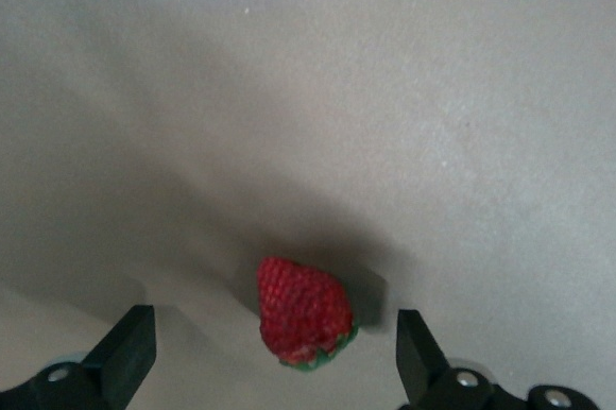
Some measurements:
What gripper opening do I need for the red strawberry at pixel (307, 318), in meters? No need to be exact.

0.03 meters

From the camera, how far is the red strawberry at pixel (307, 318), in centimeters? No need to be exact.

13 centimeters

